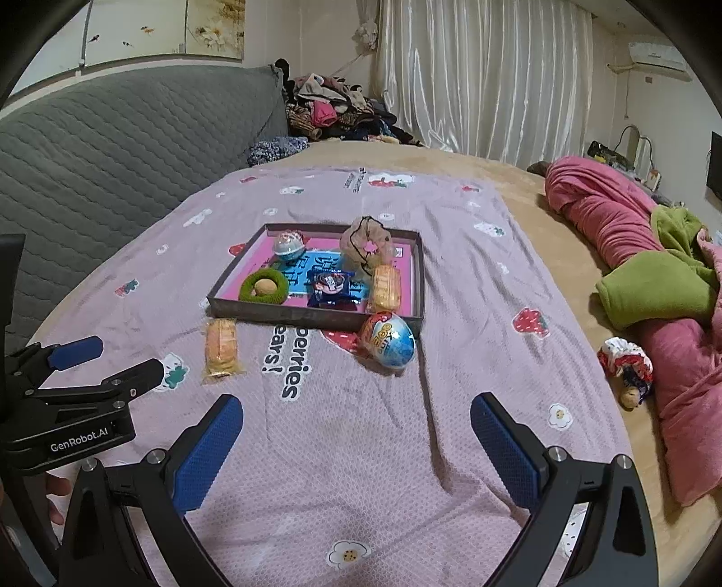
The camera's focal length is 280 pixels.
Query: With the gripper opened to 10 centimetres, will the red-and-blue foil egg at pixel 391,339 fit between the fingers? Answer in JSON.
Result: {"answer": true}
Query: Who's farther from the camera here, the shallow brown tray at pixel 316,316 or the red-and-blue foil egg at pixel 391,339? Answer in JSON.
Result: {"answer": "shallow brown tray"}
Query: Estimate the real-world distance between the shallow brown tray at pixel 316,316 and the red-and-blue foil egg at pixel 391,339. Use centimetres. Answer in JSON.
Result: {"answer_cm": 11.1}
